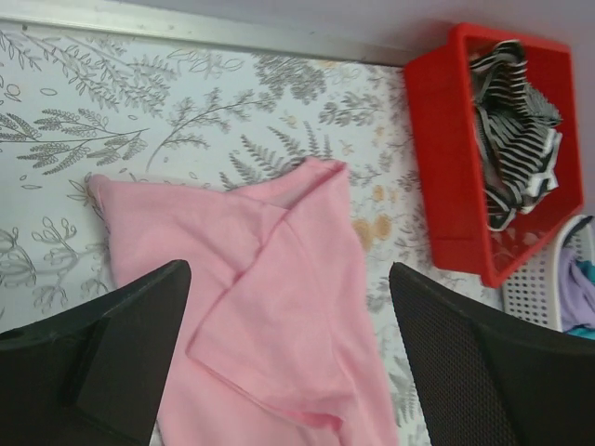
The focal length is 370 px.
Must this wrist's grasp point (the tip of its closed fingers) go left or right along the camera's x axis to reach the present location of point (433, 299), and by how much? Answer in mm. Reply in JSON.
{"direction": "right", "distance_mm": 42}

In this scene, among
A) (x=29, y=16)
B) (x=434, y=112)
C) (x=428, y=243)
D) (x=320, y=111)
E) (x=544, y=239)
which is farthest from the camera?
(x=544, y=239)

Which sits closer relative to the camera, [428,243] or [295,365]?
[295,365]

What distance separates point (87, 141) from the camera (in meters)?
0.22

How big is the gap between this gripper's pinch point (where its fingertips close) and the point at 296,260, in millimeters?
175

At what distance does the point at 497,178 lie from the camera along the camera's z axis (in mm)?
457

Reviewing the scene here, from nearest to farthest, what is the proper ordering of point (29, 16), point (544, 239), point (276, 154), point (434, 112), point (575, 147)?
point (29, 16) < point (276, 154) < point (434, 112) < point (544, 239) < point (575, 147)

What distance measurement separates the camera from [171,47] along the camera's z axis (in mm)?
256

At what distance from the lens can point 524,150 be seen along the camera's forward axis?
18.05 inches

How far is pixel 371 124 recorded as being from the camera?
0.40m

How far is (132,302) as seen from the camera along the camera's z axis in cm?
9.8

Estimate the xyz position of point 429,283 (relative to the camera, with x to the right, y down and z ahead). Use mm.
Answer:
(43, 18, 114)

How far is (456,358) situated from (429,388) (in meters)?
0.02

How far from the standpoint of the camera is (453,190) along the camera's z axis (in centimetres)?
41.7

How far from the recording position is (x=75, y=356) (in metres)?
0.07

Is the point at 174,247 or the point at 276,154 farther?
the point at 276,154

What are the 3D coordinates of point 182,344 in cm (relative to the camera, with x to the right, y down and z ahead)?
(-7.6, 8.3, 25.6)

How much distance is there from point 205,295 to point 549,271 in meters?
0.52

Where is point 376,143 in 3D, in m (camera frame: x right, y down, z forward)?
(0.095, -0.091, 0.402)

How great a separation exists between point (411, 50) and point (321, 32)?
0.500ft

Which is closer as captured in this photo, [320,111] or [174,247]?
[174,247]

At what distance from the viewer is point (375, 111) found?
1.317 ft

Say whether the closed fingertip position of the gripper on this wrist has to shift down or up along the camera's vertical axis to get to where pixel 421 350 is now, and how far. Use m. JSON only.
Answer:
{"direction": "down", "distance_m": 0.020}

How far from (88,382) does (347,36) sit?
1.260 ft

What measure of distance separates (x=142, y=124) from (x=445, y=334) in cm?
22.5

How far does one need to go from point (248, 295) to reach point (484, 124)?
0.38m

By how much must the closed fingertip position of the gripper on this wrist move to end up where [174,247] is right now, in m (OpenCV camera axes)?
(-0.079, -0.003, 0.104)
